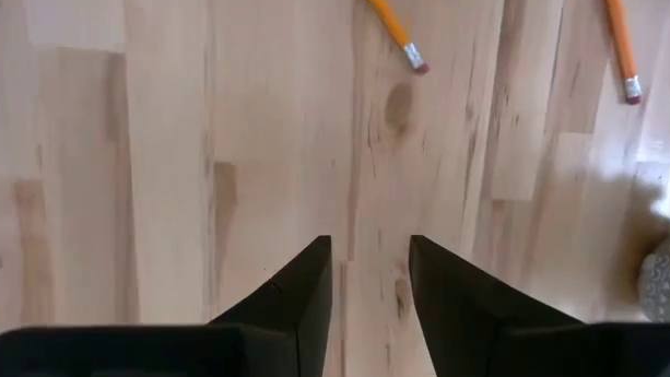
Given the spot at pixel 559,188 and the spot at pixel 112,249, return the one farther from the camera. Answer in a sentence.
The spot at pixel 559,188 is the farther one.

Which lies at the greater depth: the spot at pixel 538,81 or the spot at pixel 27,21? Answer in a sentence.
The spot at pixel 538,81 is farther.

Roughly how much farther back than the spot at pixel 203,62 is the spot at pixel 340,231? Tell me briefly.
Looks like 3.6 centimetres.

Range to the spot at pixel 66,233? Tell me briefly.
Somewhere near 19.5 centimetres.

